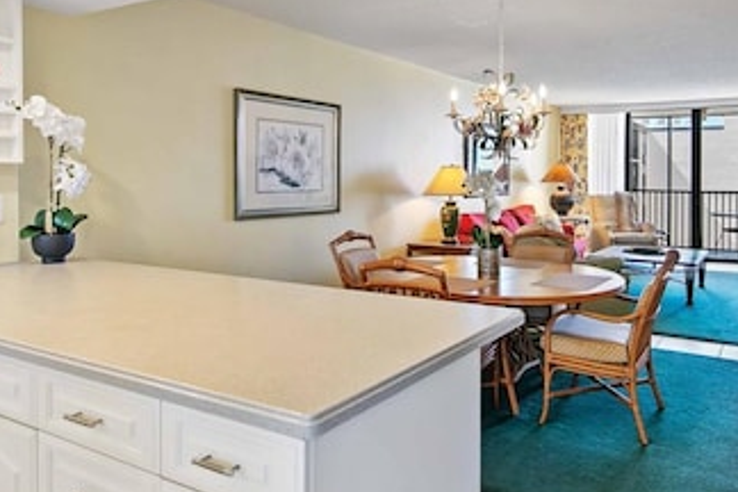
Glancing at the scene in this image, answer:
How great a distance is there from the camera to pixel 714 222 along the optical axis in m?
9.39

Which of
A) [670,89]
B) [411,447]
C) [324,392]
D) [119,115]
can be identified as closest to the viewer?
[324,392]

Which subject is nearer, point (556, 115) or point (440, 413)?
point (440, 413)

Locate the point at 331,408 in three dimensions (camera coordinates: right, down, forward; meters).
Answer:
(-0.06, 0.28, 1.10)

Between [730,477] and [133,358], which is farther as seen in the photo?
[730,477]

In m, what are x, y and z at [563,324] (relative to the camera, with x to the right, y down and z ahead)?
(1.03, 0.40, 3.25)

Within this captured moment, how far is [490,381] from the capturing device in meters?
3.67

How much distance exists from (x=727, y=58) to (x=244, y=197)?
14.6ft

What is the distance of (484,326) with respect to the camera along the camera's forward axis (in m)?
1.60

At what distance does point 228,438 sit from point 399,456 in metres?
0.36

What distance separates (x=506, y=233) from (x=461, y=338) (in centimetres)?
505

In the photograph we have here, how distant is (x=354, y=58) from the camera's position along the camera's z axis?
5.23m

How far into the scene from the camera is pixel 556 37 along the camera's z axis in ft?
15.5

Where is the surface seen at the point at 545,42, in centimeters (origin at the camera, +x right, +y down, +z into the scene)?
(143, -164, 490)

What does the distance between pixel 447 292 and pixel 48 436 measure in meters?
1.93

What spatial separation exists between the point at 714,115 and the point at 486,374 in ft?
24.6

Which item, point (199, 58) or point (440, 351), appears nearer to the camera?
point (440, 351)

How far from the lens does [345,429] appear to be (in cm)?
119

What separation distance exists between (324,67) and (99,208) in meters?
2.19

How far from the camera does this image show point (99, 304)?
2029mm

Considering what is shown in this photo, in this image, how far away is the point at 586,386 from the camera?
12.0 feet

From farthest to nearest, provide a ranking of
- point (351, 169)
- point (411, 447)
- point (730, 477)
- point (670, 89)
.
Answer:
point (670, 89) > point (351, 169) > point (730, 477) > point (411, 447)

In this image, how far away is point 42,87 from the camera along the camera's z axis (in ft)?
10.3
